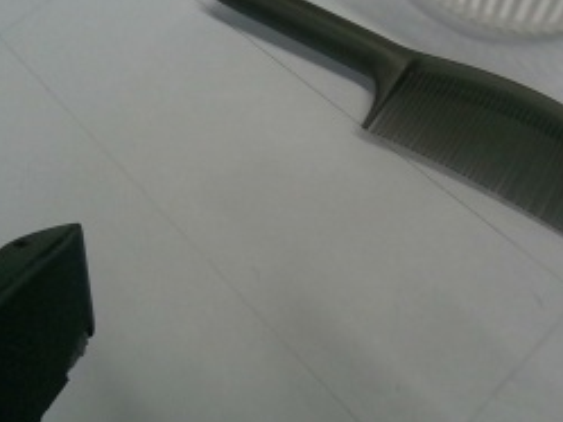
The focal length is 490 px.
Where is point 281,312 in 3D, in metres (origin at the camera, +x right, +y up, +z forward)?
(0.000, -0.040, 0.194)

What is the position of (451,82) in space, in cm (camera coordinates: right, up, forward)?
(7.4, 5.7, 21.5)

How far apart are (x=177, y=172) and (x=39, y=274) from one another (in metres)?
0.15

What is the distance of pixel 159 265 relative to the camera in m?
0.21

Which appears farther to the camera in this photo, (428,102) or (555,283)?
(428,102)

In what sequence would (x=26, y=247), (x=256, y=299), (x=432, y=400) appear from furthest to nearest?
(x=256, y=299), (x=432, y=400), (x=26, y=247)

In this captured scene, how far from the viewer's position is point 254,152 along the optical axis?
22.5cm

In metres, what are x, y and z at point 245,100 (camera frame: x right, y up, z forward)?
(-0.017, 0.053, 0.238)

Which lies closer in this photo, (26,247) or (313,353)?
(26,247)

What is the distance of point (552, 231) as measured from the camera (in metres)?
0.19

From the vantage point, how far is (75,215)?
22.4cm

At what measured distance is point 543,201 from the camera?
19.6 centimetres

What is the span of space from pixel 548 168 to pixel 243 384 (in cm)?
15.1

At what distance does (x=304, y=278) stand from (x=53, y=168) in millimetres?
134

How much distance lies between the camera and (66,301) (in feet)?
0.27

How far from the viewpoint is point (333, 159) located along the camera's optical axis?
0.717 ft

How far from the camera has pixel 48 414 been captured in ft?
0.62

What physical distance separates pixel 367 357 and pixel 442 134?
0.10m

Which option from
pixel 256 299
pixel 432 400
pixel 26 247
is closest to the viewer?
pixel 26 247

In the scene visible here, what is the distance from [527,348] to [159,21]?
23.6 centimetres

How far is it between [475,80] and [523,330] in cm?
10.7

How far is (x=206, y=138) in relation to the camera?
23.2cm

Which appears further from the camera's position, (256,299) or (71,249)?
(256,299)
